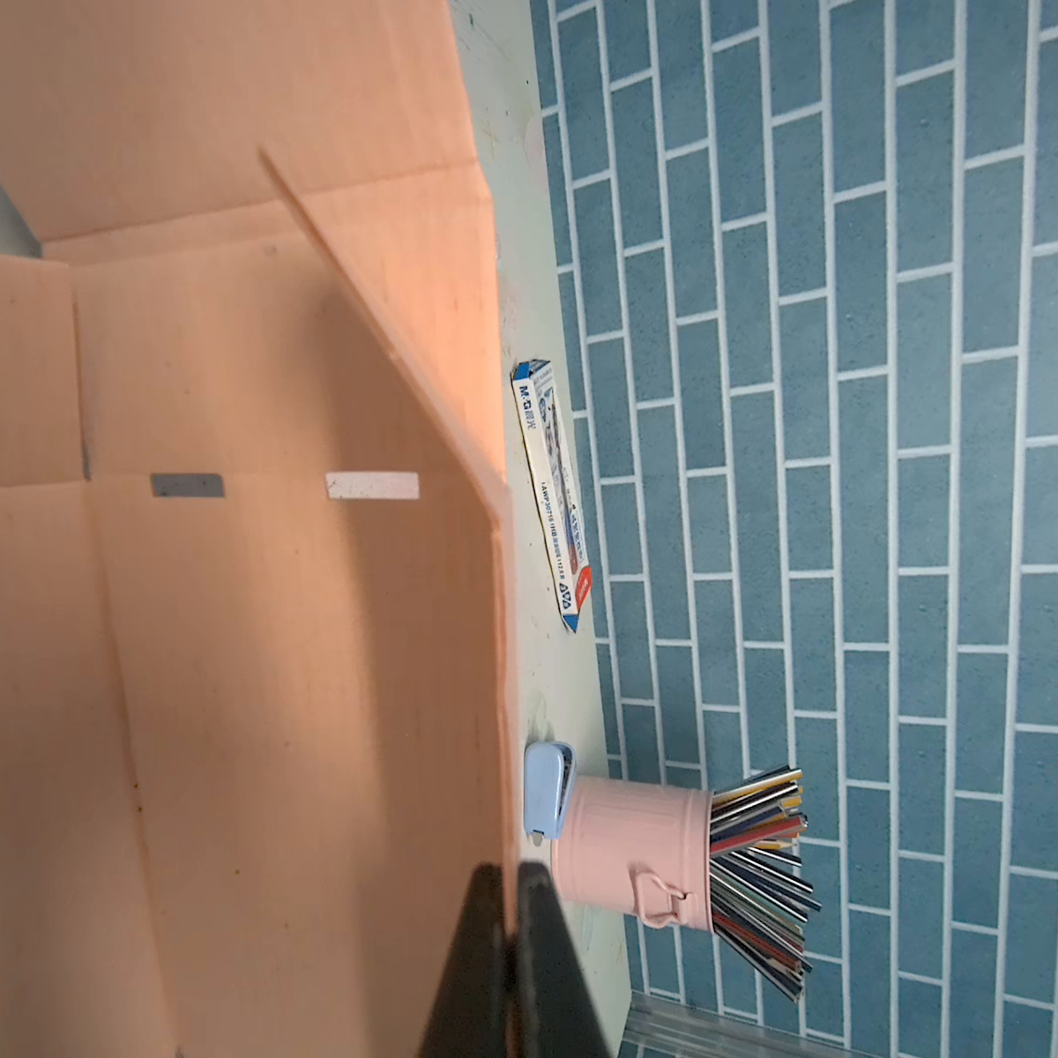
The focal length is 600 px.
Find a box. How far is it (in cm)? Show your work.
Pixel: (550, 460)
Edge pixels: (530, 361), (581, 609)
Apparent size = sqrt((581 - 530)^2 + (609 - 361)^2) = 253 px
Physical size: about 19.2 cm
Depth = focal length * physical size / apparent size = 600 * 19.2 / 253 = 45.5 cm
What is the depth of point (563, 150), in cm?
54.1
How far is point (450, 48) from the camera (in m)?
0.089
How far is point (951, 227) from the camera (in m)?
0.443
